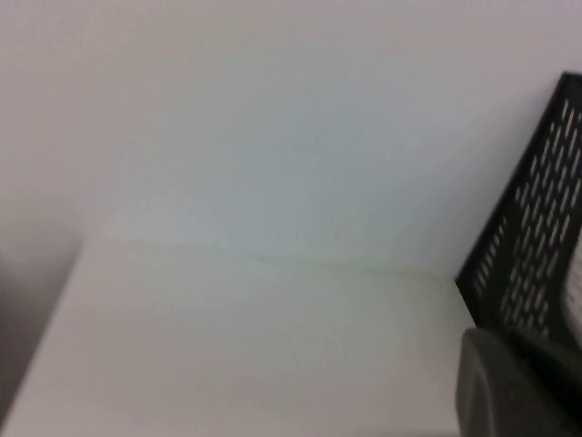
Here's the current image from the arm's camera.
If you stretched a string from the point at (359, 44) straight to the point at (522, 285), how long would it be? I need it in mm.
286 millimetres
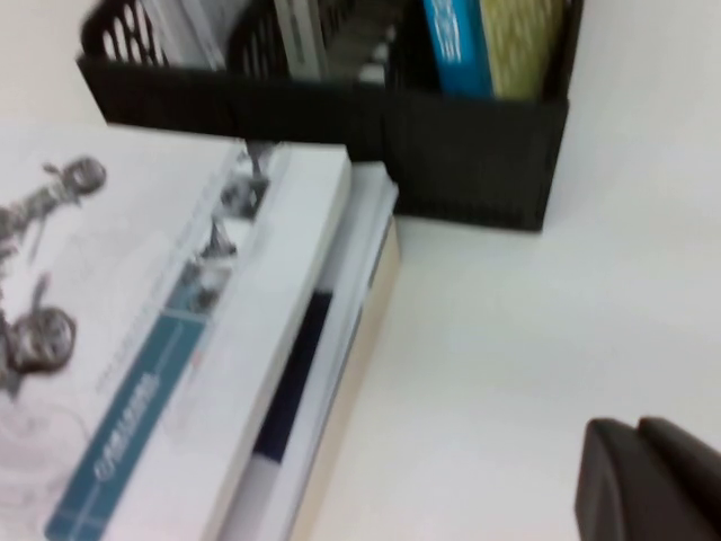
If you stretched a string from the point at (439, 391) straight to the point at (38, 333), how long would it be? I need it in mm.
180 millimetres
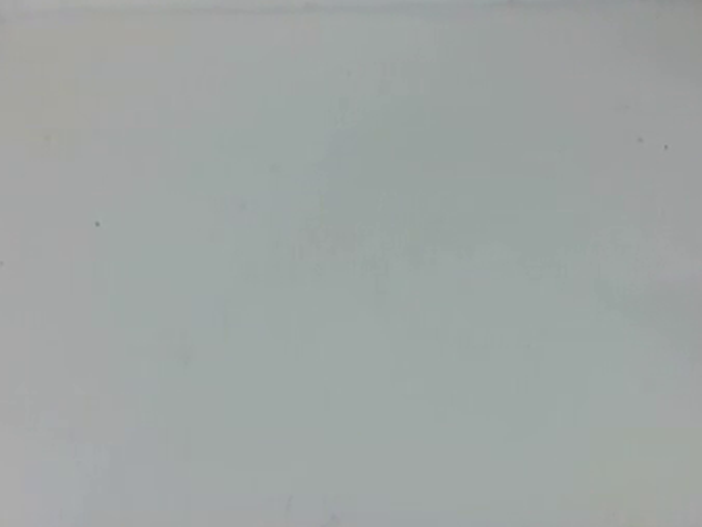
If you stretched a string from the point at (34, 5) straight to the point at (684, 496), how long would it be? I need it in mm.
385 millimetres
